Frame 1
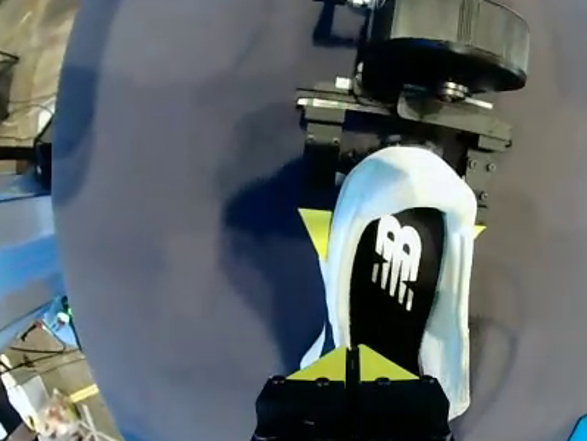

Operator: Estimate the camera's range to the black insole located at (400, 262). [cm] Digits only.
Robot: 18.2
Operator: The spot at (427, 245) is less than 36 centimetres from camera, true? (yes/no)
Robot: yes
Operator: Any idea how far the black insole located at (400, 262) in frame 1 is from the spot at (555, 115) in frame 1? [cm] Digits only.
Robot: 20.5
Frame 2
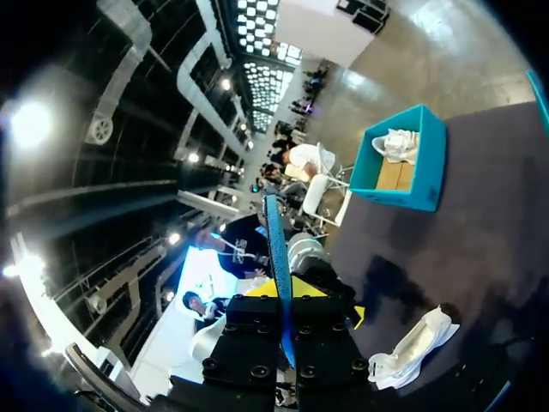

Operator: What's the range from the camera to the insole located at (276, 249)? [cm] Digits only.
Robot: 10.5
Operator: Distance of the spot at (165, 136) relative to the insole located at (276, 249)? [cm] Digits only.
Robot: 626.4
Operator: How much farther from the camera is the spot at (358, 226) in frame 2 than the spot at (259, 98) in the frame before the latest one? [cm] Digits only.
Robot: 58.8
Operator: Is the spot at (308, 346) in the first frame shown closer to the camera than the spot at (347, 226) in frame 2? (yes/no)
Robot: yes
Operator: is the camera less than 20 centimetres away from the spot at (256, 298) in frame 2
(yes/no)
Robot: yes
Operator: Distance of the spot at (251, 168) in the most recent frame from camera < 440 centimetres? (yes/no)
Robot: no
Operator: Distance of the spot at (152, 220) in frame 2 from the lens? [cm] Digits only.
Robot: 489.2
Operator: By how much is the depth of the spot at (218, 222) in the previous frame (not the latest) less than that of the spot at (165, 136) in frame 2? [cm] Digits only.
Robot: 421.4
